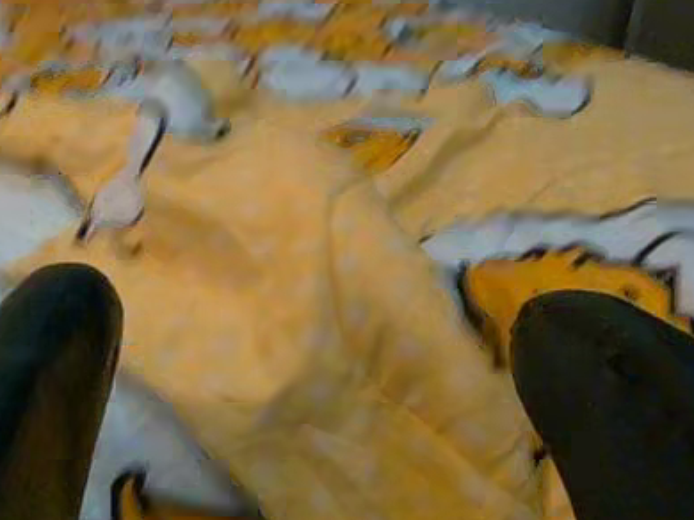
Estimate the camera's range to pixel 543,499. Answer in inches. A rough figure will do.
14 inches
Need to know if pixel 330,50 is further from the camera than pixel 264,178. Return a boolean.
True
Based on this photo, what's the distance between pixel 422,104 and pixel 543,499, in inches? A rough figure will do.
17 inches
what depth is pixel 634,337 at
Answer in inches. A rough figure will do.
3 inches
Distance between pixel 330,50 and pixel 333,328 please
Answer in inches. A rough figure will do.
25 inches
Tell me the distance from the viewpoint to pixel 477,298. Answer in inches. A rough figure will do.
17 inches
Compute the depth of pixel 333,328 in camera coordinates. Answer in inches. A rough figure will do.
14 inches
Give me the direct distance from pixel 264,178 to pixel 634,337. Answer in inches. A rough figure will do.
14 inches
